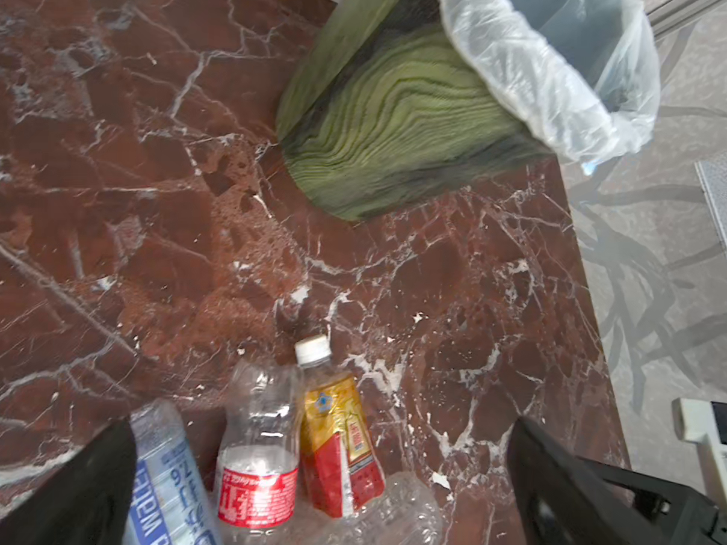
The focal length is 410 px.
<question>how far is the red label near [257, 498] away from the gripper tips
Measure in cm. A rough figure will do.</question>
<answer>24</answer>
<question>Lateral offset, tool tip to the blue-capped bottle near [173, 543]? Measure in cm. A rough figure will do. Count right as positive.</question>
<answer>-9</answer>
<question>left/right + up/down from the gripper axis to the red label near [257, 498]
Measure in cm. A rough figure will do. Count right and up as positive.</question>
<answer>[-4, -21]</answer>
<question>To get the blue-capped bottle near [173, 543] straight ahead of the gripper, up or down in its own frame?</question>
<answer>down</answer>
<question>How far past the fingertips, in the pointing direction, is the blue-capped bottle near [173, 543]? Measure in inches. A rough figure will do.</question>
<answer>3</answer>
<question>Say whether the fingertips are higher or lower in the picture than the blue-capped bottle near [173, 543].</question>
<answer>higher</answer>
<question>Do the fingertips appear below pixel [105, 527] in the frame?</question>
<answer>no</answer>
